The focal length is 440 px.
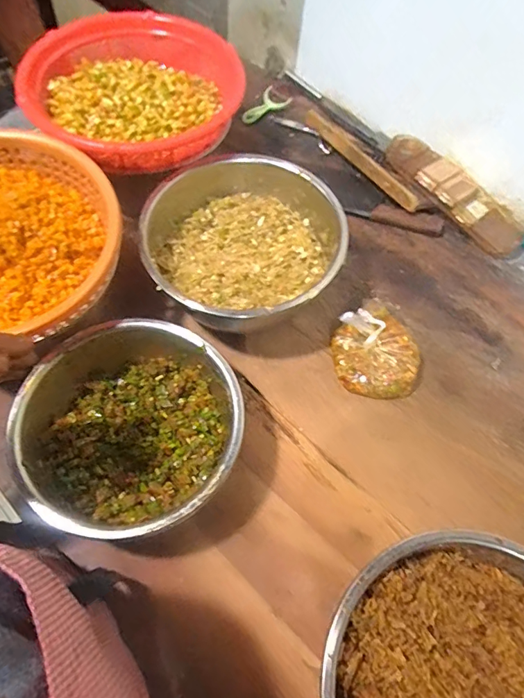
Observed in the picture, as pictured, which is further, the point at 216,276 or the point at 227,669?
the point at 216,276

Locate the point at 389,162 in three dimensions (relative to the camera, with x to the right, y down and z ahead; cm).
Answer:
(23.2, -33.9, 81.3)

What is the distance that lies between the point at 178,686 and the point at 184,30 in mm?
899

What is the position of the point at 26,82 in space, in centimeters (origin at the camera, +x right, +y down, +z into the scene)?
(-33.3, -37.7, 63.2)

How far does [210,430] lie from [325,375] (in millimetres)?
181

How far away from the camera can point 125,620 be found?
48.2 centimetres

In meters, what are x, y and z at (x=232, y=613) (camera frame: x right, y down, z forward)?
(-0.034, 0.301, 0.500)

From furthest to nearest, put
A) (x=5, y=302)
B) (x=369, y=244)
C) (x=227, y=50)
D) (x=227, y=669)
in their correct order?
(x=369, y=244), (x=227, y=50), (x=5, y=302), (x=227, y=669)

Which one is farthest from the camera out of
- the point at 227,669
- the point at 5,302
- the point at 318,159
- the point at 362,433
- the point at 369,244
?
the point at 318,159

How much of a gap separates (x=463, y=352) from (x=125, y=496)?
52.1cm

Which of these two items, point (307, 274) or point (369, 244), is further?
point (369, 244)

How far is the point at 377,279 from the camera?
28.72 inches

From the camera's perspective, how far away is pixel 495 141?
764 mm

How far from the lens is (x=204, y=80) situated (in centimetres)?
70.9

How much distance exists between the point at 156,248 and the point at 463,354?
0.482m

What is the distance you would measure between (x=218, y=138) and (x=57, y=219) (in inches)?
10.42

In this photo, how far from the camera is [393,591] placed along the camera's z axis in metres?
0.433

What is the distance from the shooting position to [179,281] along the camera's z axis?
0.625 meters

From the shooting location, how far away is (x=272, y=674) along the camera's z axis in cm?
46.9

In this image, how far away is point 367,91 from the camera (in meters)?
0.872

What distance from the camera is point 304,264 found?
0.645 metres

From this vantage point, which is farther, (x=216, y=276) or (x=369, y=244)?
(x=369, y=244)

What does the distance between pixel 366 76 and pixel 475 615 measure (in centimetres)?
89.2
